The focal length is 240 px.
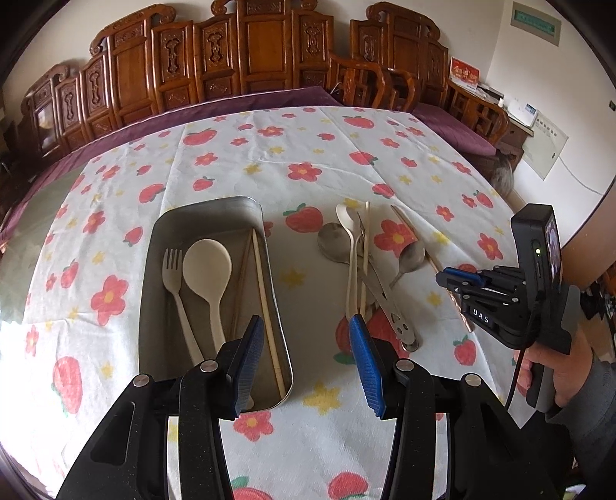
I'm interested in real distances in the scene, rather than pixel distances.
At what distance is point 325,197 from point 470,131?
1.177 metres

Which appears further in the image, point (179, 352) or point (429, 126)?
point (429, 126)

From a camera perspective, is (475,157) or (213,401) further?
(475,157)

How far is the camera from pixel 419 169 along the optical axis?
0.404 metres

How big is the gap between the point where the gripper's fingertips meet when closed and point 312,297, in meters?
0.113

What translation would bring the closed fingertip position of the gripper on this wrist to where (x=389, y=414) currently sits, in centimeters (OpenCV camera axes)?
(2.8, 1.7, -6.6)

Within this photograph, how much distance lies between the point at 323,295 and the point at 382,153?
0.336 m

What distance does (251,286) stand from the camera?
24.4cm

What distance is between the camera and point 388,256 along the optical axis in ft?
0.916

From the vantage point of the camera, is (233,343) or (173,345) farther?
(173,345)

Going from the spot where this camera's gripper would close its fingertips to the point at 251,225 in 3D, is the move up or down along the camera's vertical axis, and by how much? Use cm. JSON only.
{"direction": "up", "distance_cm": 7.8}

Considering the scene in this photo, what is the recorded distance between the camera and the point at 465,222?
1.087 ft

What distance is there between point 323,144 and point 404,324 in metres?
0.359

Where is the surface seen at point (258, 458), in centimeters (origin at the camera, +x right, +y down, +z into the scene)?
(-4.3, 17.2, 15.0)

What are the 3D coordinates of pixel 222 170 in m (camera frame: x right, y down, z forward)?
(-0.143, -0.154, 0.360)

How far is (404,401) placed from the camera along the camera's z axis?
6.2cm

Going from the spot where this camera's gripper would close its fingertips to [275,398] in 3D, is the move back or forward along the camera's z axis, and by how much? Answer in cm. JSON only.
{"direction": "forward", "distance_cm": 5.4}

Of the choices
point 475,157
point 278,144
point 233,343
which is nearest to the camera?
point 233,343

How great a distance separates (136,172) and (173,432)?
461 millimetres

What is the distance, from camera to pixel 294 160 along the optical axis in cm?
38.3

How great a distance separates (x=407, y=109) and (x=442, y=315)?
0.792 meters

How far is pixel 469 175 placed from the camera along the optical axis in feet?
1.400

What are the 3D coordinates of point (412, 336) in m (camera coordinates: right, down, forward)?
(0.109, 0.078, 0.221)

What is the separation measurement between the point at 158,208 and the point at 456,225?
46.8cm

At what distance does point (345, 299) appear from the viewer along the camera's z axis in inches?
9.61

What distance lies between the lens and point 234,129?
453 mm

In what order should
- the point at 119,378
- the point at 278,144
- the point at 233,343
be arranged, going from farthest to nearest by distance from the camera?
the point at 278,144 → the point at 119,378 → the point at 233,343
